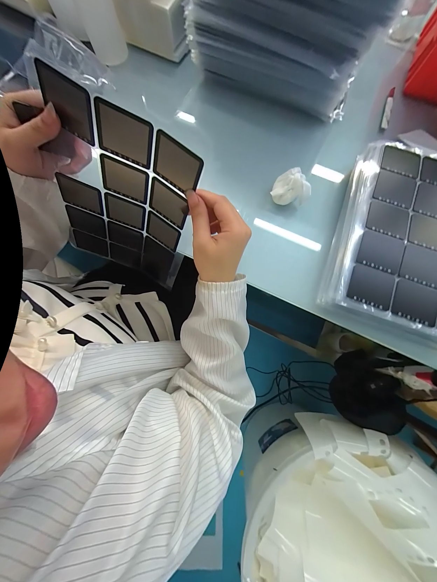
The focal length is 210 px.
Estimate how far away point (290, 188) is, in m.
0.325
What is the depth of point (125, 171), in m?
0.295
